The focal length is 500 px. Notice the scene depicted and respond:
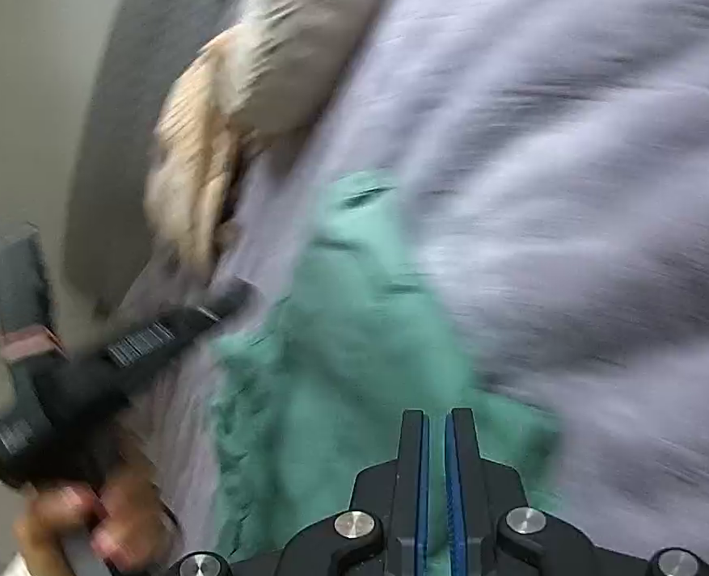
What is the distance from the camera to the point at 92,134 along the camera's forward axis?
1.428 meters

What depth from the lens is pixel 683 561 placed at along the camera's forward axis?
0.181 ft

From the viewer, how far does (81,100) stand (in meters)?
1.400

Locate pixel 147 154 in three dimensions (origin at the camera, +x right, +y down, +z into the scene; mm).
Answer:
(-678, -421, 1468)

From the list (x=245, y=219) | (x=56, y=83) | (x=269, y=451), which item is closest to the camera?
(x=269, y=451)

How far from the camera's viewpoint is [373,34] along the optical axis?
1.334 ft

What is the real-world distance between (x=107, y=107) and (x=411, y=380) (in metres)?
1.549

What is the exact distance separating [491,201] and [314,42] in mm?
291

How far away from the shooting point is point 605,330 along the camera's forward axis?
14.9 cm

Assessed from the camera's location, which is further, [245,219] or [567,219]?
[245,219]

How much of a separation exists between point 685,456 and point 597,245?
0.077 m

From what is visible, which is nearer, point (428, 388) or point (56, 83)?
point (428, 388)

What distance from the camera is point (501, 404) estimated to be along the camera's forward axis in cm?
17.9

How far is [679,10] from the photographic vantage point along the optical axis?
12.7 centimetres

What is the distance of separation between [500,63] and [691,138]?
119 millimetres

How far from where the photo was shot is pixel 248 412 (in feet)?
1.433

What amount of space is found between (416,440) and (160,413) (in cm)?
130.1

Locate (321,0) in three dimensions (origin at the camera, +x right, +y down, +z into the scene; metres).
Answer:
(-0.038, -0.254, 0.390)

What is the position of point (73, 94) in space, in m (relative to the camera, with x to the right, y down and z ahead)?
(-0.963, -0.627, 1.379)

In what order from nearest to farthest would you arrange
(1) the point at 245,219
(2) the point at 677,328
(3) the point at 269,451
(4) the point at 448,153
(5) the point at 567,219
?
(2) the point at 677,328 < (5) the point at 567,219 < (4) the point at 448,153 < (3) the point at 269,451 < (1) the point at 245,219

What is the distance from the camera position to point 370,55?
15.57 inches

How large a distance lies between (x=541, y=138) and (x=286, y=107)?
359 millimetres

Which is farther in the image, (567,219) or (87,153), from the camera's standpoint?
(87,153)
